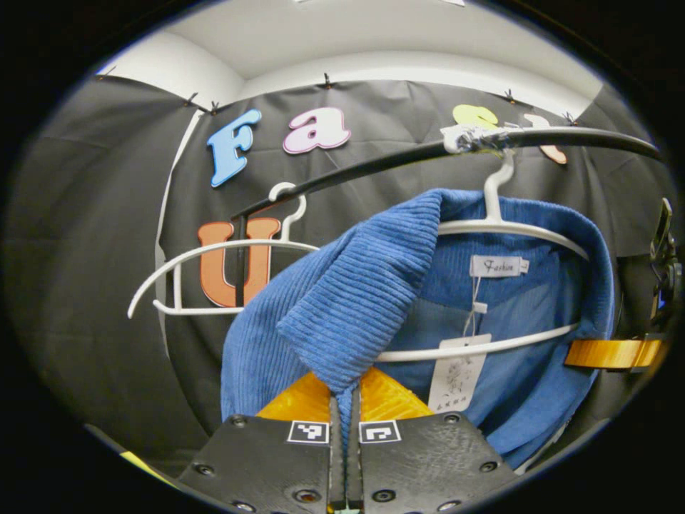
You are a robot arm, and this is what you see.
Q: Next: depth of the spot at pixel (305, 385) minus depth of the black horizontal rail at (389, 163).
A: Roughly -0.077 m.
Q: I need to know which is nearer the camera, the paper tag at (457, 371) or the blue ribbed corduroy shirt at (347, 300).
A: The blue ribbed corduroy shirt is in front.
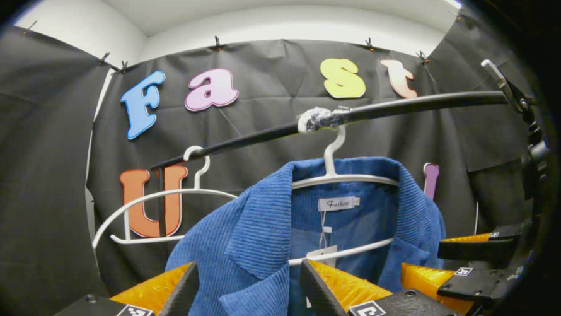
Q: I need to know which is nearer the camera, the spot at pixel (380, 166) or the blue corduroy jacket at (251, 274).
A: The blue corduroy jacket at (251, 274) is in front.
